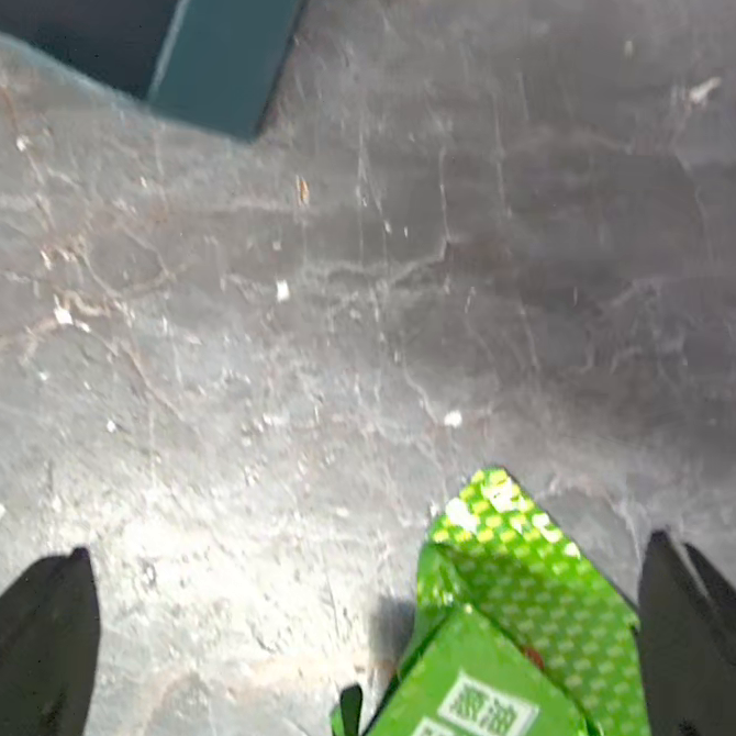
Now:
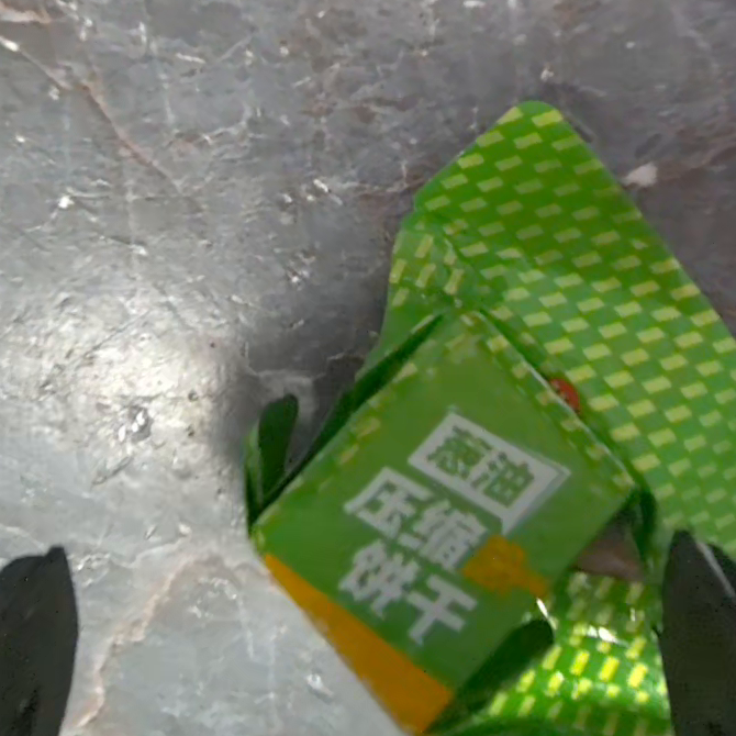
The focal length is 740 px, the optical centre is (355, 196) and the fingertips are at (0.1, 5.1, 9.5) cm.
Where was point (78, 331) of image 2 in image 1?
[113, 512]
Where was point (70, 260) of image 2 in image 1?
[112, 465]
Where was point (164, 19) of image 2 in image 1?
[178, 316]
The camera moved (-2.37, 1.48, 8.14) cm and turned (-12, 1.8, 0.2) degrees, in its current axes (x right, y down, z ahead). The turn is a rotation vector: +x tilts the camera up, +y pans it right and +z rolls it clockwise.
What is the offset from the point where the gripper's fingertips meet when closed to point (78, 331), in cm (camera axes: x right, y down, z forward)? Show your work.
Match in image 1: (113, 512)
Lens distortion: small, but non-square pixels can throw off triangulation
Estimated depth ≈ 12.8 cm
Right of the camera = (x - centre x) * depth / focal length = (78 - 355) * 12.8 / 740 = -4.8 cm
Down from the camera = (y - centre y) * depth / focal length = (331 - 196) * 12.8 / 740 = 2.3 cm
From the fingertips = (right, down, depth) - fingertips = (-4.8, 2.3, 12.8) - (0.1, 5.1, 9.5) = (-4.9, -2.8, 3.3) cm
Between the fingers? no
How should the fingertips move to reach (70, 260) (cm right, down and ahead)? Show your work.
Match in image 1: (112, 465)
Lens distortion: small, but non-square pixels can throw off triangulation
Estimated depth ≈ 12.7 cm
Right of the camera = (x - centre x) * depth / focal length = (70 - 355) * 12.7 / 740 = -4.9 cm
Down from the camera = (y - centre y) * depth / focal length = (260 - 196) * 12.7 / 740 = 1.1 cm
From the fingertips = (right, down, depth) - fingertips = (-4.9, 1.1, 12.7) - (0.1, 5.1, 9.5) = (-5.0, -4.0, 3.2) cm
Between the fingers? no
